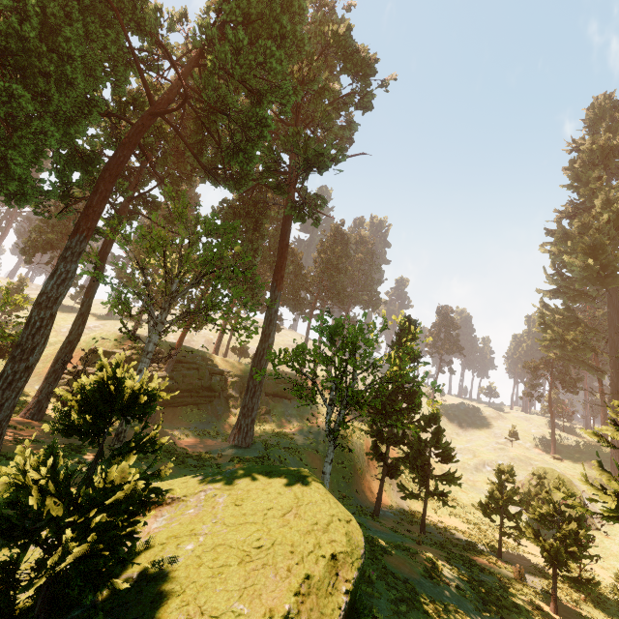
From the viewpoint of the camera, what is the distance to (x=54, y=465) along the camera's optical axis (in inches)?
185

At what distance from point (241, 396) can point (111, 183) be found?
28.0 metres

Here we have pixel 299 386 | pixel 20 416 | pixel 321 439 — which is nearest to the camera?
pixel 299 386

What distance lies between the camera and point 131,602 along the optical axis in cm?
426

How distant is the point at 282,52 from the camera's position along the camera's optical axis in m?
21.9

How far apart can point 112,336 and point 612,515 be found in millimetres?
41136

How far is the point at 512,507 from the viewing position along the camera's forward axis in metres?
32.5

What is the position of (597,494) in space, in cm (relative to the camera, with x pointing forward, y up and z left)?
(1138, -681, -1058)

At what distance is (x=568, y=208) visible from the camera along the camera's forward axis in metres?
56.4

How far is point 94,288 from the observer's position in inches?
919

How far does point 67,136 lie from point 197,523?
2073 centimetres

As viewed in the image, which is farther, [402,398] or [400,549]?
[402,398]

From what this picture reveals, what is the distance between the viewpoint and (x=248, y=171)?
77.9ft

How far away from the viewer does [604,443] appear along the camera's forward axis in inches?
446

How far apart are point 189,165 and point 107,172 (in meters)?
14.6

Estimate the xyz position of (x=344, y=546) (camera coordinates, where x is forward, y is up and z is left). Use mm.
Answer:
(5426, -4163, -619)

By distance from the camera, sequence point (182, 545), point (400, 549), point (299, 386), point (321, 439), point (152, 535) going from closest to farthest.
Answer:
1. point (182, 545)
2. point (152, 535)
3. point (299, 386)
4. point (400, 549)
5. point (321, 439)

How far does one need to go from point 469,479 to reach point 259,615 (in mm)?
42418

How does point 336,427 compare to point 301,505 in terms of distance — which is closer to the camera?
point 301,505

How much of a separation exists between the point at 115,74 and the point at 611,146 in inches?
2769

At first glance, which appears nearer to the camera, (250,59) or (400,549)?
(400,549)

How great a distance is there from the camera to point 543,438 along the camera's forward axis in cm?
5778

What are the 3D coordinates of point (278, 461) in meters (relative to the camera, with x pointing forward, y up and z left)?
(23.25, -11.44, 2.36)
